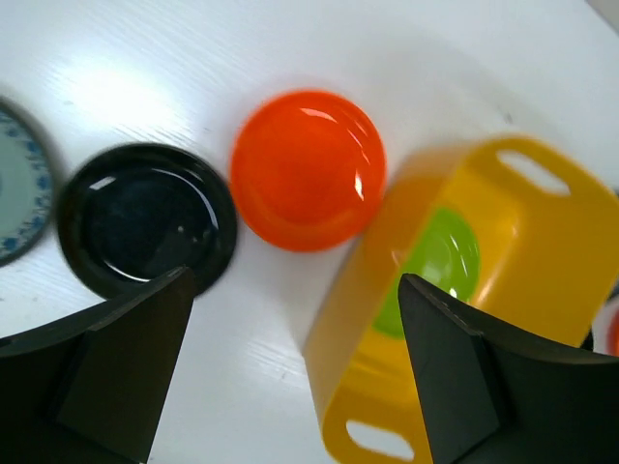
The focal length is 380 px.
(1) In the picture, is the orange plate near (308, 164) further left or further right than the yellow bin near (527, 251)?
Solution: Left.
(2) To reach the yellow bin near (527, 251), which way would the grey-blue patterned plate near (26, 186) need to slide across the image, right or left?
Solution: Right.
(3) Considering only the vertical axis of the image, is the yellow bin near (527, 251) down or up from the orange plate near (308, 164)?
Solution: Down.
(4) Assess: does a 3 in forward motion of the gripper take the fingertips past the yellow bin near (527, 251)?
Solution: No.
(5) gripper goes 3 in forward, fingertips past the grey-blue patterned plate near (26, 186)?
Solution: No.
